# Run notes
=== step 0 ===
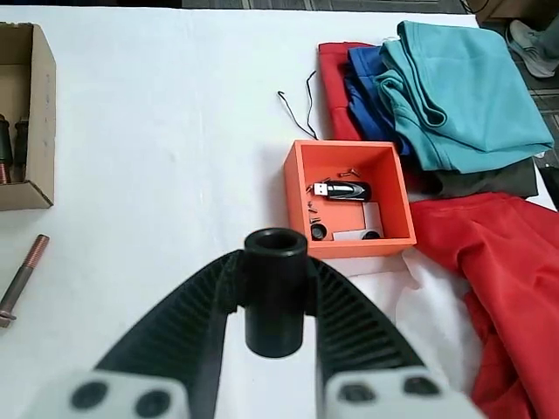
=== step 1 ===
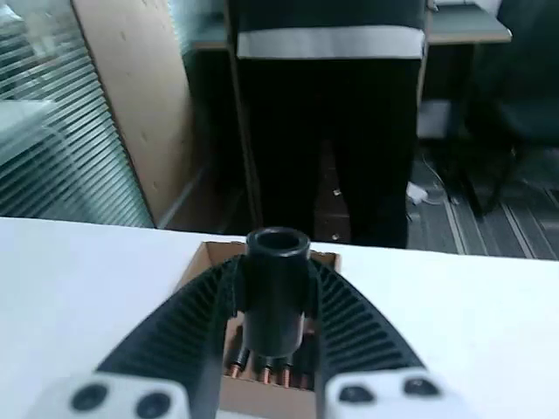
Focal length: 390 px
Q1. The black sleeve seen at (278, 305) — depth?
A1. ~13.6 cm

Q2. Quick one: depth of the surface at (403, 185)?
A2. ~90.2 cm

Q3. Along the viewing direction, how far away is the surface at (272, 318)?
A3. ~13.8 cm

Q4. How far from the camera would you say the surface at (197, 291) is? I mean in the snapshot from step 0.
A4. ~11.5 cm

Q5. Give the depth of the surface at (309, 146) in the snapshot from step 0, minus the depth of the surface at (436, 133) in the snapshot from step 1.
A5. -155.0 cm

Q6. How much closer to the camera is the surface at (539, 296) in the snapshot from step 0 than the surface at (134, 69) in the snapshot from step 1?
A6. 82.6 cm

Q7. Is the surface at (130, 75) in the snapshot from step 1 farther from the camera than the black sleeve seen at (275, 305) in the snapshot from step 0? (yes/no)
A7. yes

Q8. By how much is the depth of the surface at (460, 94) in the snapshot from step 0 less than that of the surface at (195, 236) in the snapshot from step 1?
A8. 12.5 cm

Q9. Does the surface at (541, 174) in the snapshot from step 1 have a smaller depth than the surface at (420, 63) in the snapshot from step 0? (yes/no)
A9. no

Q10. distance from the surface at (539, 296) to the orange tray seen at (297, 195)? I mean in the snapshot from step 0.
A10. ~21.6 cm

